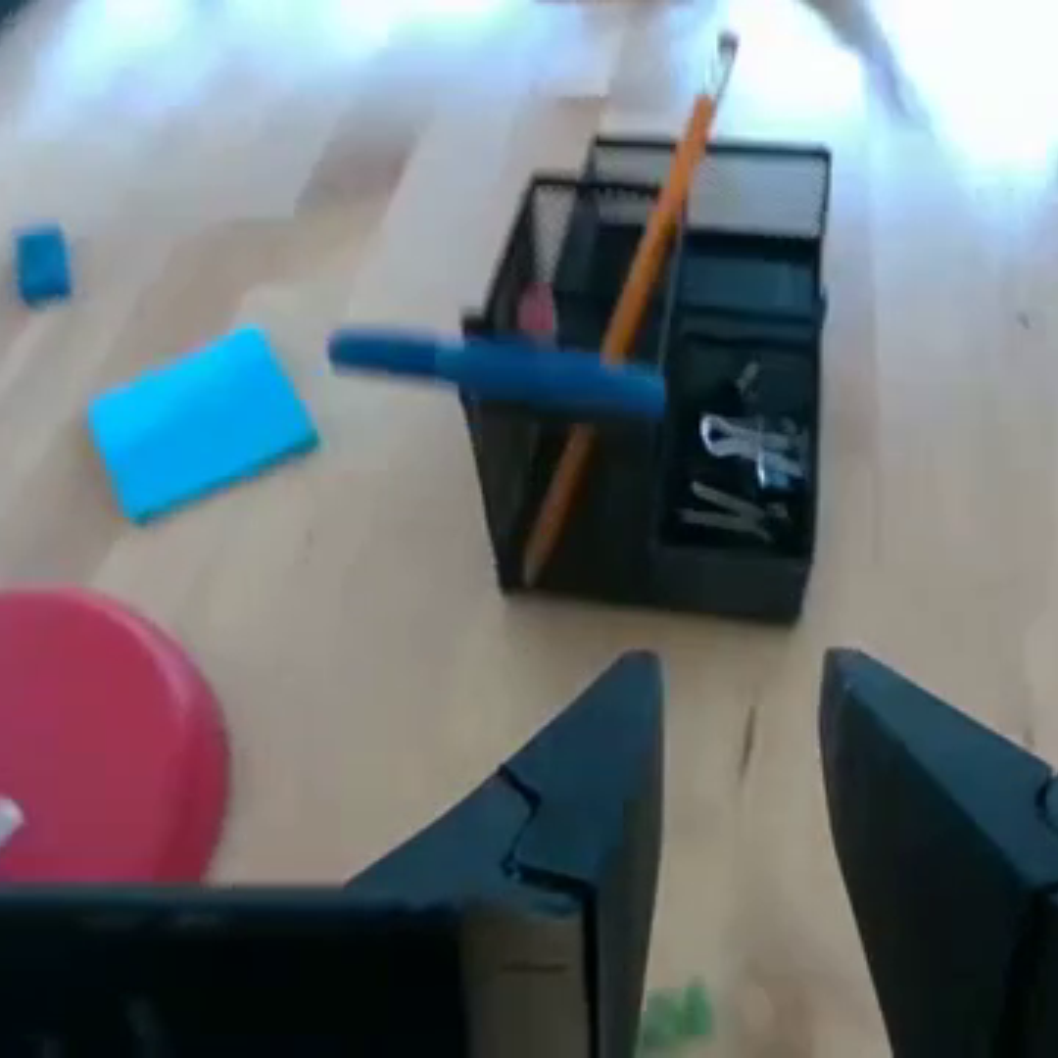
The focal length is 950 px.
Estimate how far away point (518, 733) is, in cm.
30.9
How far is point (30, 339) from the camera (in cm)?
42.2
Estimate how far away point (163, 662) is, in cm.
30.0
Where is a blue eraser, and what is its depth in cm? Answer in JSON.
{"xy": [195, 427], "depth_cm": 38.3}
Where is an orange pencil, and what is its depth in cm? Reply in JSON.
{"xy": [659, 233], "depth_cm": 29.7}
